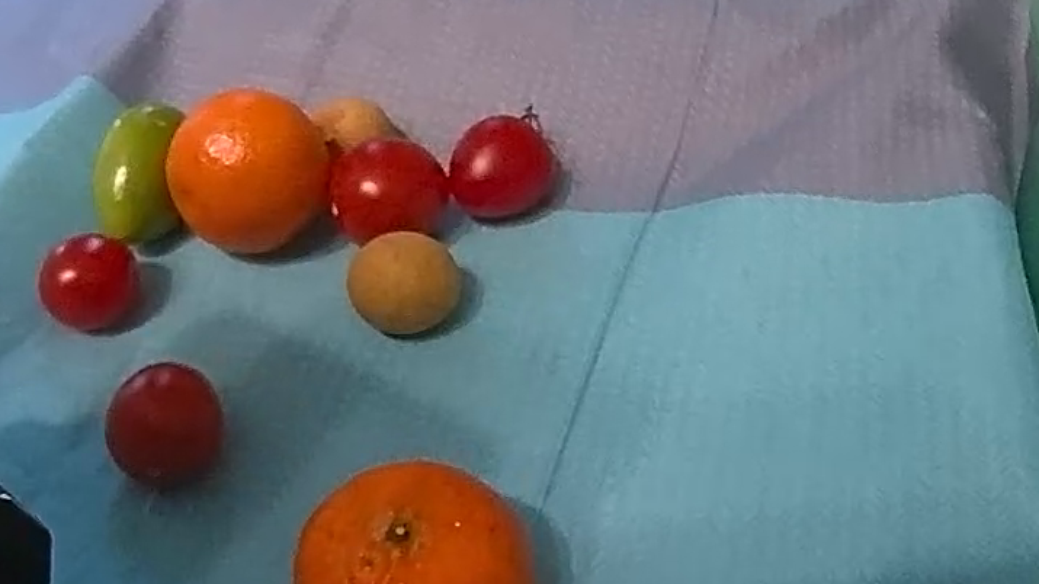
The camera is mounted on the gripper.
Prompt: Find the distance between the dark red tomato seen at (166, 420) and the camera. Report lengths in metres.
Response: It's 0.186 m away.

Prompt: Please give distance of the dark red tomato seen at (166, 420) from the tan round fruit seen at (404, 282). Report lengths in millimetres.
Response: Estimated: 64 mm.

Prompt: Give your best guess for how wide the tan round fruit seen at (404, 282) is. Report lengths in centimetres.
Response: About 2.6 cm.

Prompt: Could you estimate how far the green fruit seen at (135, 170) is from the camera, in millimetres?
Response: I'd estimate 235 mm.

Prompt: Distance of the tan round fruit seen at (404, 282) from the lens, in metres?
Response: About 0.207 m.

